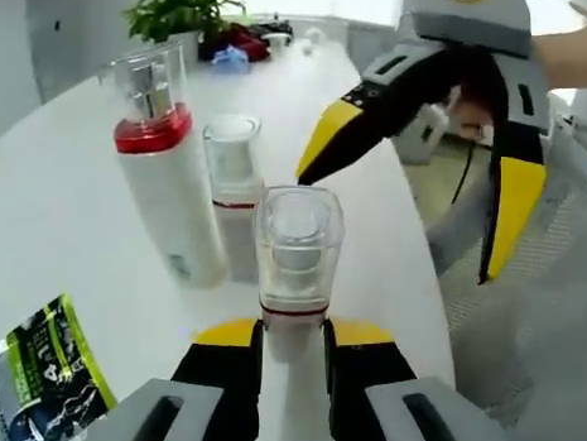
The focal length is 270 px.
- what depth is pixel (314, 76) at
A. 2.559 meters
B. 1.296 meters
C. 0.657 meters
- C
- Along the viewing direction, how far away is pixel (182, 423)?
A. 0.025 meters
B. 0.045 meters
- B
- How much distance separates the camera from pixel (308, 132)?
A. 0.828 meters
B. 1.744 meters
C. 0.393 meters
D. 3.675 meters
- C
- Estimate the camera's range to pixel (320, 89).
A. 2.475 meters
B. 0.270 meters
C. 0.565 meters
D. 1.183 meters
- C
